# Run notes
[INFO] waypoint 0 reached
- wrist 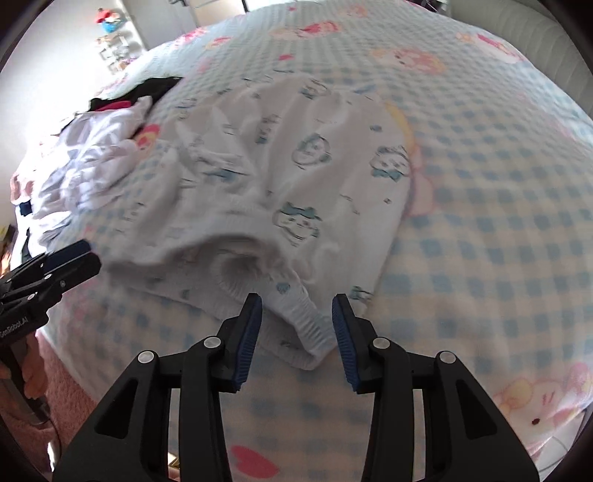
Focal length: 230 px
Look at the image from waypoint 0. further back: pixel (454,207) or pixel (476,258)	Pixel (454,207)
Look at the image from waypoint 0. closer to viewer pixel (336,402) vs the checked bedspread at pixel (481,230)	Pixel (336,402)
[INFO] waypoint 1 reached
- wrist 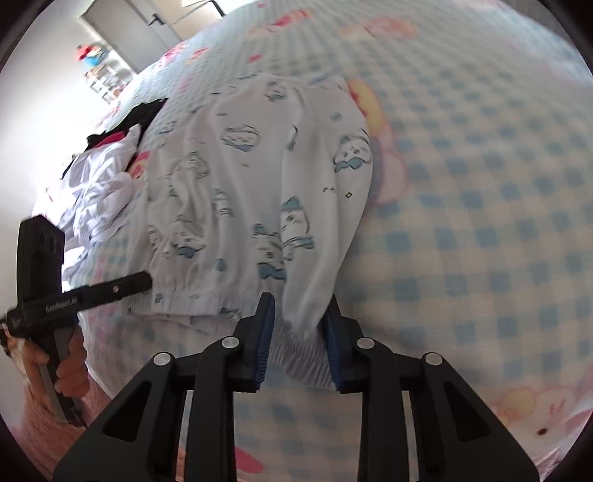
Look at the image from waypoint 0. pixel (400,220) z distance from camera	159 mm
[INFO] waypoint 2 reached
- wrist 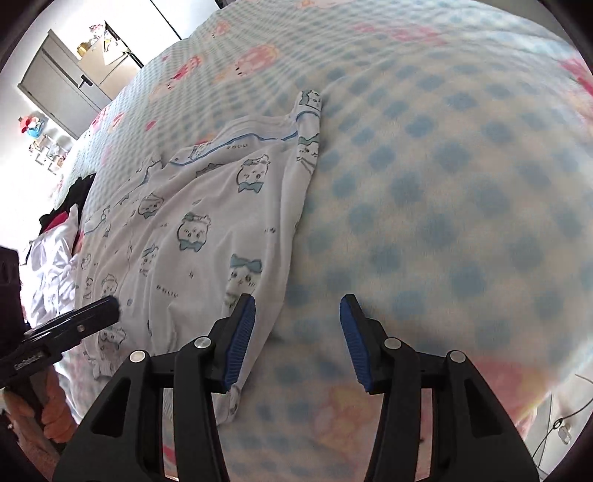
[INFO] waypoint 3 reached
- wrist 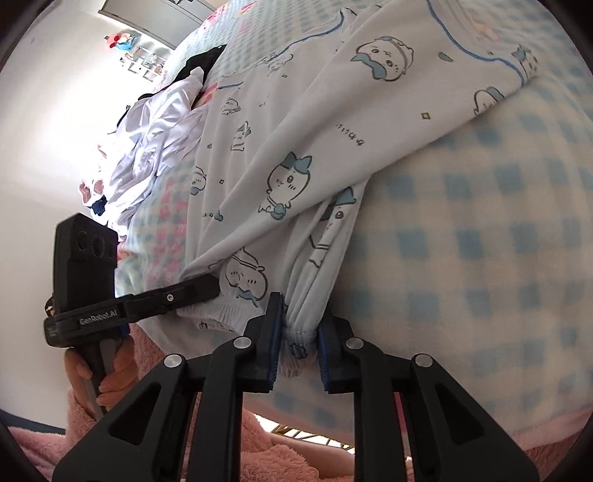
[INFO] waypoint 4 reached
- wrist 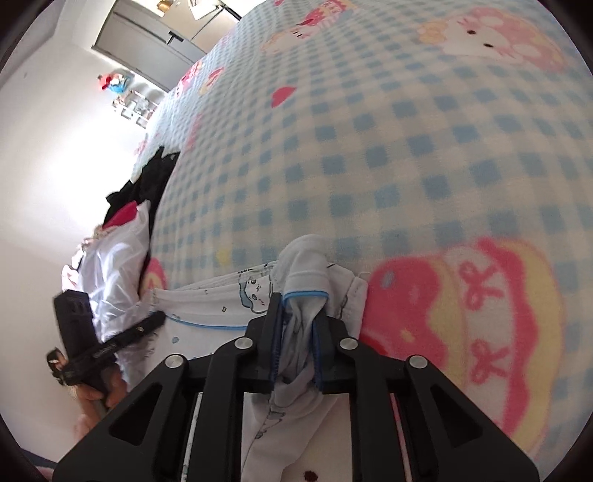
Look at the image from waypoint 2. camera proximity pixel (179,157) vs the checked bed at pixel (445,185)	The checked bed at pixel (445,185)
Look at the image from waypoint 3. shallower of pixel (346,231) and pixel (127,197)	Pixel (346,231)
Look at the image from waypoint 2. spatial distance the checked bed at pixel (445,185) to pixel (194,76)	629 mm
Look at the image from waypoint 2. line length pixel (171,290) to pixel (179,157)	190 mm
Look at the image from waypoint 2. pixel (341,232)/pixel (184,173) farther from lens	Pixel (184,173)
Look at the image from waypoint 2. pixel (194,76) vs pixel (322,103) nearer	Pixel (322,103)
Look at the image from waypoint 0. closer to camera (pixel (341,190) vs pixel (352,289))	Pixel (352,289)
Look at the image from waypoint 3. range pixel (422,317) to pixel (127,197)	452 mm
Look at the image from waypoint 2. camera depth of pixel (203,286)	158 mm
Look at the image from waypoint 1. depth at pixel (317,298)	106 mm
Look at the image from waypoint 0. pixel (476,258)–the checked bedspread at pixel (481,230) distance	27 mm
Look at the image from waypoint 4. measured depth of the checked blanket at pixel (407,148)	117 mm
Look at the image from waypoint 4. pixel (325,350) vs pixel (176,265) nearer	Pixel (325,350)
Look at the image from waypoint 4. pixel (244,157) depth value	220 mm
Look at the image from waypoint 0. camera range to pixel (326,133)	186 mm
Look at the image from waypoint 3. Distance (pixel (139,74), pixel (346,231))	3131 mm
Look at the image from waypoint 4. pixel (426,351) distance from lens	87 mm
